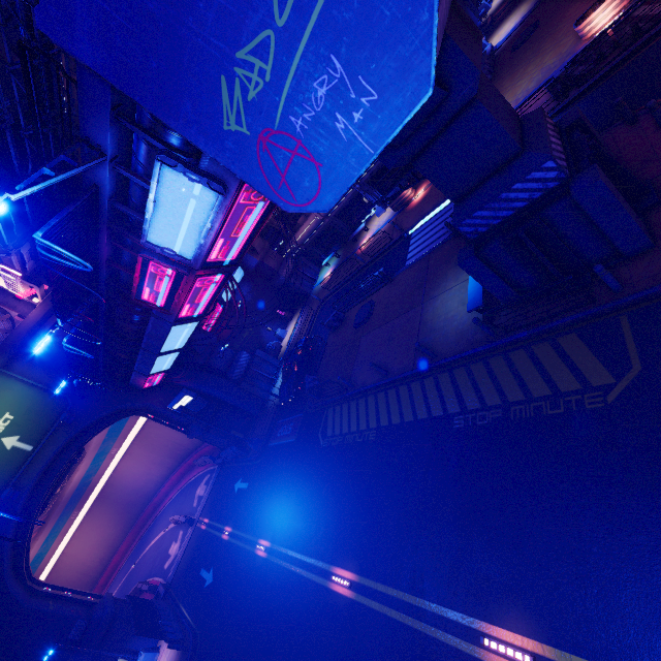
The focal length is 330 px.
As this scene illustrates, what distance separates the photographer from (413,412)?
1320cm

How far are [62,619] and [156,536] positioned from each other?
19.8 meters

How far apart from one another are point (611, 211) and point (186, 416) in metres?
29.4

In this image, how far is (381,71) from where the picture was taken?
17.1 ft

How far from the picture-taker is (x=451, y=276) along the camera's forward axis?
51.0 ft

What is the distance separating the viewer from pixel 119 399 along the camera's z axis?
2583 cm

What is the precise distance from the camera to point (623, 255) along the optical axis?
897 centimetres

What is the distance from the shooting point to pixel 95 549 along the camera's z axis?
4731 centimetres

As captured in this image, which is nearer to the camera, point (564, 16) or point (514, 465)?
point (514, 465)

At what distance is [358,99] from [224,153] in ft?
10.3

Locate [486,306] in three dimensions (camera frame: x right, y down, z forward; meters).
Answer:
(5.70, -0.88, 12.05)

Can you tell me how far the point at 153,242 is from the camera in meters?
9.98

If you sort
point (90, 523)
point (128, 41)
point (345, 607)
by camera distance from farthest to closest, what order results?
point (90, 523) → point (345, 607) → point (128, 41)

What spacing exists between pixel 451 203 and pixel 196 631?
94.5 feet

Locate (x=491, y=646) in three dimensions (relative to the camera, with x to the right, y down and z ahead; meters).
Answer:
(3.52, 6.91, 7.23)

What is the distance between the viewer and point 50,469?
24.2 m

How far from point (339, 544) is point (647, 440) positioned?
1052cm

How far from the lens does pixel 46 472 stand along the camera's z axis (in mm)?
24047

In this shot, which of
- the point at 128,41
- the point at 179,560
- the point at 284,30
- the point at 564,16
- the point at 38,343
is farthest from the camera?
the point at 179,560

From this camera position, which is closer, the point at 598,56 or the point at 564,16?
the point at 598,56

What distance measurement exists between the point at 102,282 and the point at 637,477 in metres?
17.6

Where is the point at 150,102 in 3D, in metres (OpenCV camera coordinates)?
(-3.63, -4.58, 6.65)

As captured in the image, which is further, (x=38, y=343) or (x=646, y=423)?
(x=38, y=343)
